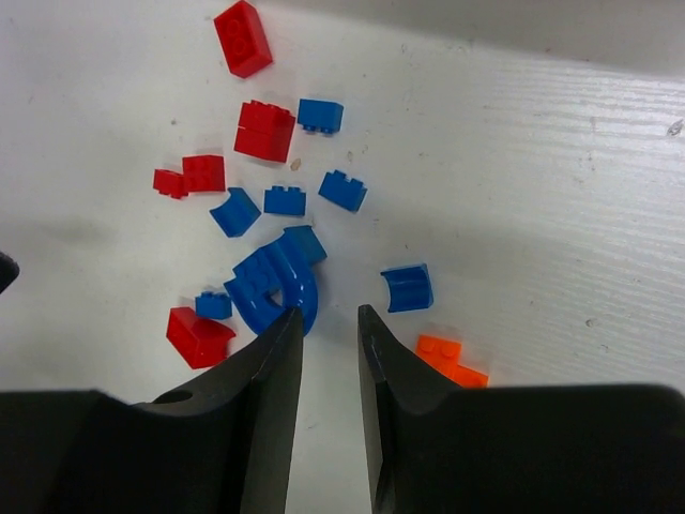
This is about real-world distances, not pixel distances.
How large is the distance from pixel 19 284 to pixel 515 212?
295 mm

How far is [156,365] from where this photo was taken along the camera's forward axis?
0.23m

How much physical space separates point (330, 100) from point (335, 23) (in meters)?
0.03

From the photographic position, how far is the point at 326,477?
0.19 meters

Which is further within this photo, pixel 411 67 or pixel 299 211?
pixel 299 211

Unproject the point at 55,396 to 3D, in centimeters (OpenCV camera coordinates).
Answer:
(-2.3, 1.1, 3.4)

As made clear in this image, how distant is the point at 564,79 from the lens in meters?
0.13

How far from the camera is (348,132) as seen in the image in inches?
6.48

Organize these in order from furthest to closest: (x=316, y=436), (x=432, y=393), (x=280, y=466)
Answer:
(x=316, y=436), (x=280, y=466), (x=432, y=393)

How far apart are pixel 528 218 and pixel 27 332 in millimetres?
303

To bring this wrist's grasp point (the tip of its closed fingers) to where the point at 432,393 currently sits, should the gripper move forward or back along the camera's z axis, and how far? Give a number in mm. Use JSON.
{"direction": "back", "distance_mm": 76}

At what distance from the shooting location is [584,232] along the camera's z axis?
0.14m

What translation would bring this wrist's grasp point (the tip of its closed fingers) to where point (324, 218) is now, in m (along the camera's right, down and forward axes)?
(-0.003, -0.036, 0.024)

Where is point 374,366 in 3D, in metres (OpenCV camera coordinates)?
(0.006, 0.023, 0.090)

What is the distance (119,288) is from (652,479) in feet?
0.81

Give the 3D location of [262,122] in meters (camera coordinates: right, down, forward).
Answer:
(-0.031, -0.053, 0.162)

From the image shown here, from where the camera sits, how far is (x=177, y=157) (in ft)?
0.66

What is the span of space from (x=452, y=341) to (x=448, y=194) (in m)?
0.05

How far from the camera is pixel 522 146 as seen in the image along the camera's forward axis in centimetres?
14.0

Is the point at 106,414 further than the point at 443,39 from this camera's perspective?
No

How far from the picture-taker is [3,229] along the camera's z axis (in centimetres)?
26.7

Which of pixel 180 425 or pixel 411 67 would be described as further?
pixel 411 67

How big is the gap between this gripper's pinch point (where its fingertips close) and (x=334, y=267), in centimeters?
3.0

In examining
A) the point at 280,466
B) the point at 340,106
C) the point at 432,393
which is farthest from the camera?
the point at 340,106

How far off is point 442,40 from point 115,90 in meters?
0.17

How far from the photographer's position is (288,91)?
0.17 metres

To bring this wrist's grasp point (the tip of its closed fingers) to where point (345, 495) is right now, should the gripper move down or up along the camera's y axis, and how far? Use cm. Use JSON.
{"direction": "down", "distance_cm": 8.5}
